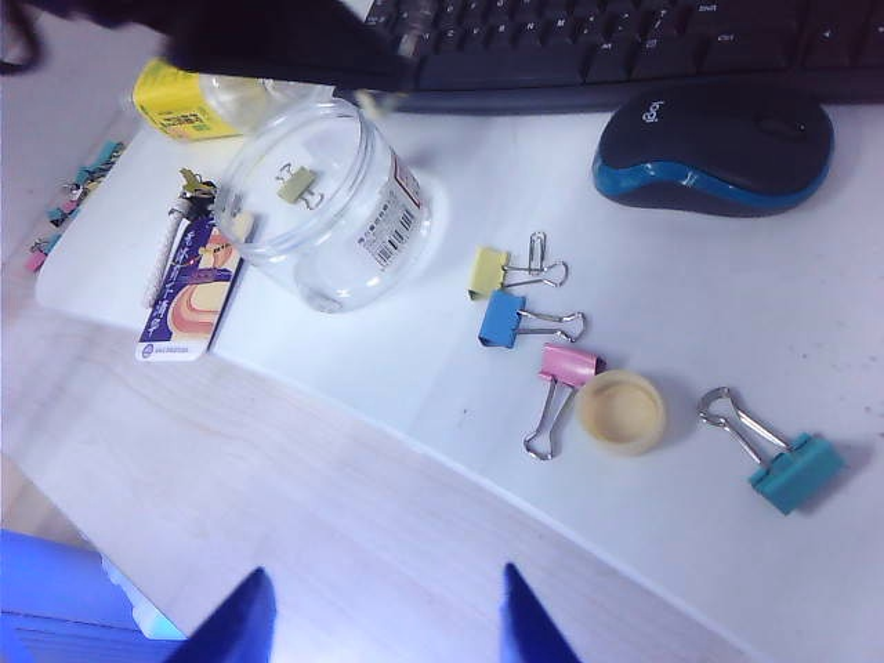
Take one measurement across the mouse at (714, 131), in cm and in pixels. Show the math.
Actual size ≈ 5.4 cm
Endpoints: (706, 213), (720, 84)
Size in pixels = sqrt((720 - 706)^2 + (213 - 84)^2) = 130 px
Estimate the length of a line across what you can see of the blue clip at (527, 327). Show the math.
Actual size ≈ 4.3 cm
Endpoints: (485, 315), (574, 341)
Size in pixels = sqrt((574 - 485)^2 + (341 - 315)^2) = 93 px
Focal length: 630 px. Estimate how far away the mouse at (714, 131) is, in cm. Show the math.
Depth = focal length * actual size / size in pixels = 630 * 5.4 / 130 = 26.2 cm
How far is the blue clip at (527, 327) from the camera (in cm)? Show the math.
Depth = focal length * actual size / size in pixels = 630 * 4.3 / 93 = 29.1 cm
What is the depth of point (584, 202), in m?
0.314
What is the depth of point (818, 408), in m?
0.222
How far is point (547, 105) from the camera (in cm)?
34.6
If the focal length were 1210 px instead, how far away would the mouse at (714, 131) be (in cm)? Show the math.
Depth = focal length * actual size / size in pixels = 1210 * 5.4 / 130 = 50.3 cm
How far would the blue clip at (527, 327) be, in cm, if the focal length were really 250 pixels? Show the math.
Depth = focal length * actual size / size in pixels = 250 * 4.3 / 93 = 11.6 cm
